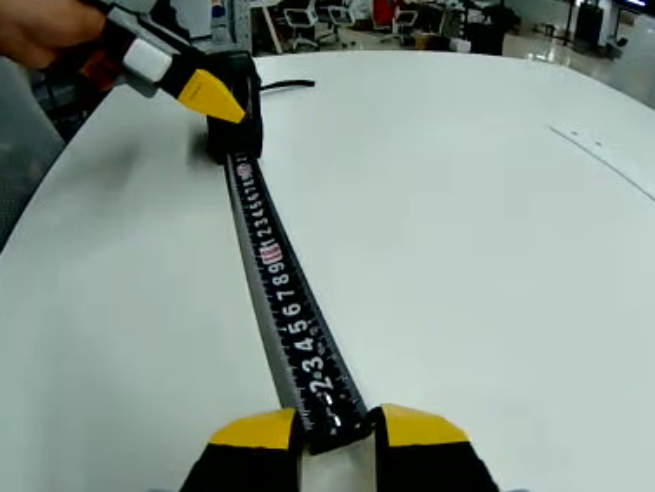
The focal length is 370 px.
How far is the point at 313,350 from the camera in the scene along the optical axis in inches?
5.51

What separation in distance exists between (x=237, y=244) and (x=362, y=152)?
5.75 inches

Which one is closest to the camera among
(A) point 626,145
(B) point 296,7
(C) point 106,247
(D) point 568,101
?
(C) point 106,247

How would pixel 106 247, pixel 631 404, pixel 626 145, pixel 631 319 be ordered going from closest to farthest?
pixel 631 404 → pixel 631 319 → pixel 106 247 → pixel 626 145

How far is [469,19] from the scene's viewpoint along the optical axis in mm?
4020

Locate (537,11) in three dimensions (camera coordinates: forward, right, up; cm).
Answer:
(421.8, 328.6, 369.5)

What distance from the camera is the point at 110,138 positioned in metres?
0.355

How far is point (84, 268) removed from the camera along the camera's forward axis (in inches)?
7.65

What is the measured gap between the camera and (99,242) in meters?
0.213

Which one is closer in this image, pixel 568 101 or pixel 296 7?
pixel 568 101

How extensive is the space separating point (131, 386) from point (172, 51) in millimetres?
219

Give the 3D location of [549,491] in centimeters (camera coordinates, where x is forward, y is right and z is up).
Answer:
(9.9, 8.5, -9.7)

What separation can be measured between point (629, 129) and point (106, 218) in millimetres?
699

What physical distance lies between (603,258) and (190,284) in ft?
0.859

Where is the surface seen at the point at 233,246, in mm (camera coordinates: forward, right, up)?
(212, -55, 0)

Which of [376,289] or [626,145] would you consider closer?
[376,289]

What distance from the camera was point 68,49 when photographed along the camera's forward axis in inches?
7.80

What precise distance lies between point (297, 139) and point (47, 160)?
0.993ft

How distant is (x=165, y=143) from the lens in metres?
0.328

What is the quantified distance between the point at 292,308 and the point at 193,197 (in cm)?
13.9

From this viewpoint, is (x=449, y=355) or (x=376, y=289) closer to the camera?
(x=449, y=355)

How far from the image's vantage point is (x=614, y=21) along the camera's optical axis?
12.260 ft

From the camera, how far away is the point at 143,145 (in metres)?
0.331
